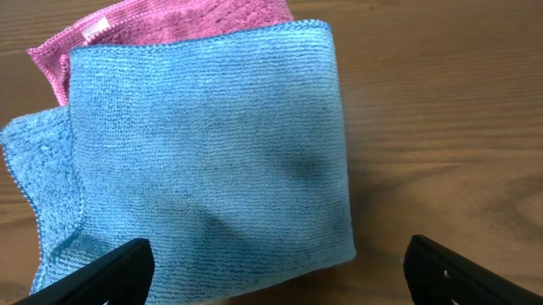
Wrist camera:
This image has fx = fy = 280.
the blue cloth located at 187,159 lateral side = left
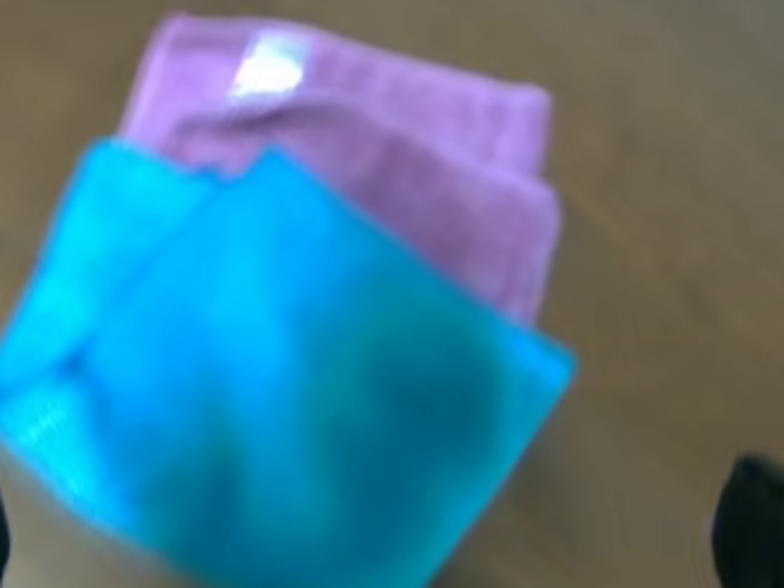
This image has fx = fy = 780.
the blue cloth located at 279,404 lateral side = left
